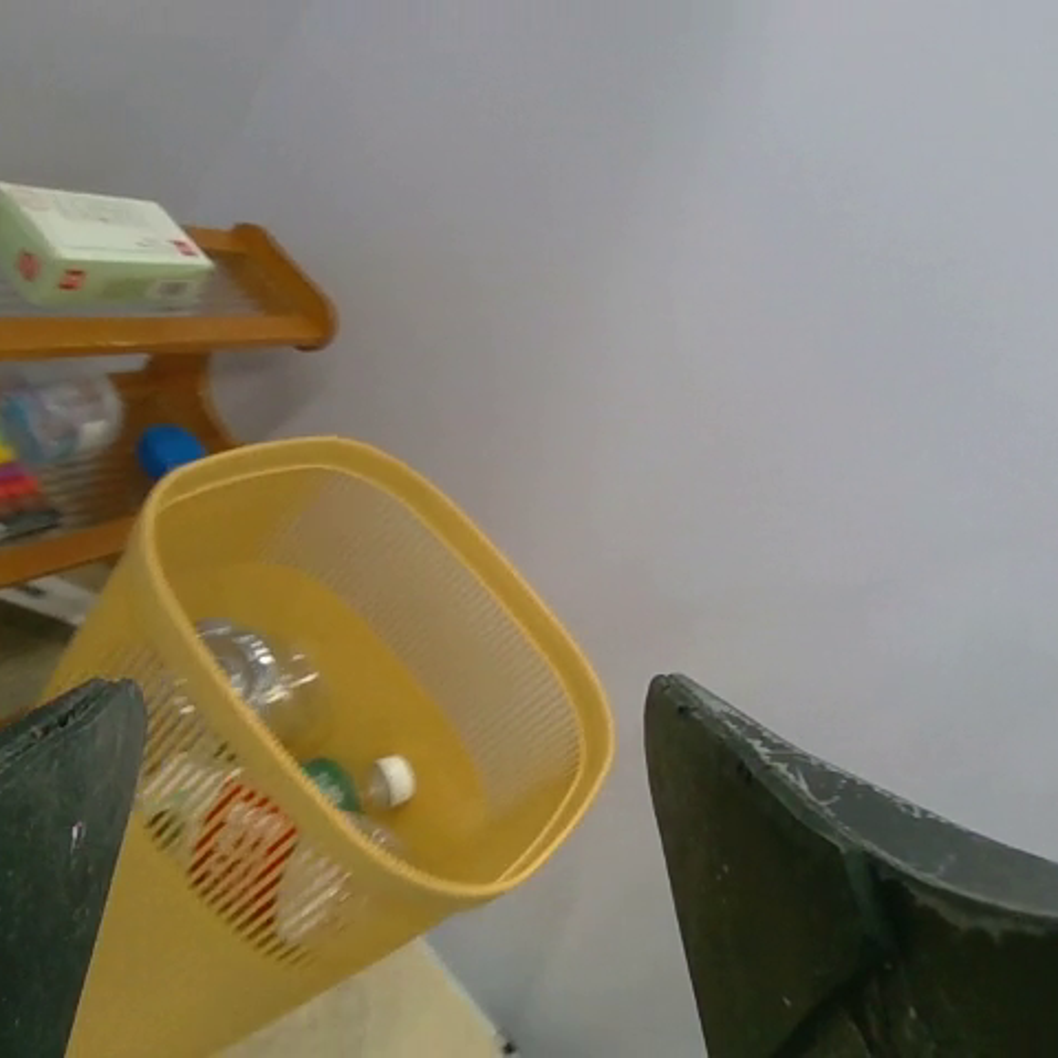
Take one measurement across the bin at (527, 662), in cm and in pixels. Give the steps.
Actual size ~ 21.4 cm
Opposite edges: (135, 529), (385, 957)
Size in pixels = sqrt((385 - 135)**2 + (957 - 529)**2) = 496 px
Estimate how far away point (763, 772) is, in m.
0.101
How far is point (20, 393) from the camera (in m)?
0.564
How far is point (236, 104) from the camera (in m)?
0.707
